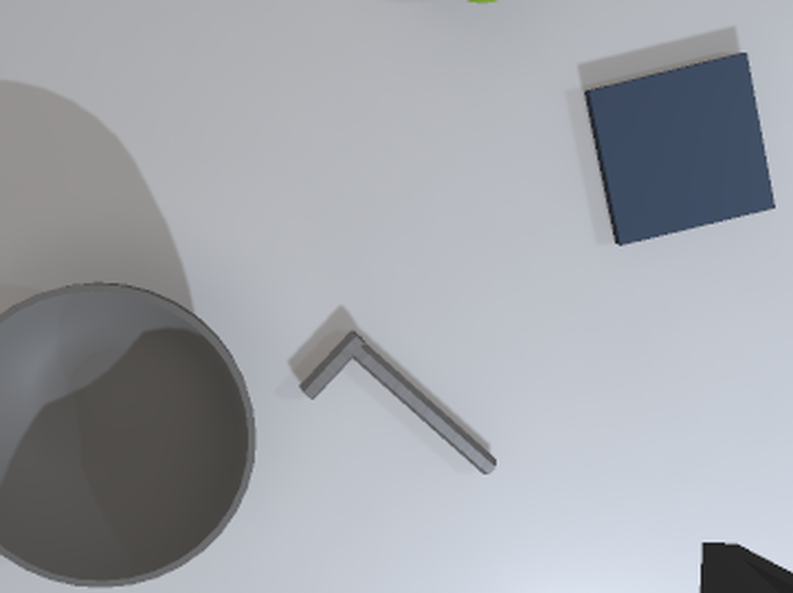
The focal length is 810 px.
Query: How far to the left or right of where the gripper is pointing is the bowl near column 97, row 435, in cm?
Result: Left 9.2 centimetres
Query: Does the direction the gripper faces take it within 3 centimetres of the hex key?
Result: Nope
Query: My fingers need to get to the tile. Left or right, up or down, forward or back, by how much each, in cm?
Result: Right 16.1 centimetres, up 4.5 centimetres, forward 24.1 centimetres
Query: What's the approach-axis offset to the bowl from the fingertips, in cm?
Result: 24.0 centimetres
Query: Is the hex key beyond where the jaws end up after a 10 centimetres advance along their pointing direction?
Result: Yep
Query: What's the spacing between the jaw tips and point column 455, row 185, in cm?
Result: 25.6 centimetres
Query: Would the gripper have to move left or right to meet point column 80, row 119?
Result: Left
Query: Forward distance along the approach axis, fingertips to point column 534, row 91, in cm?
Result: 24.6 centimetres
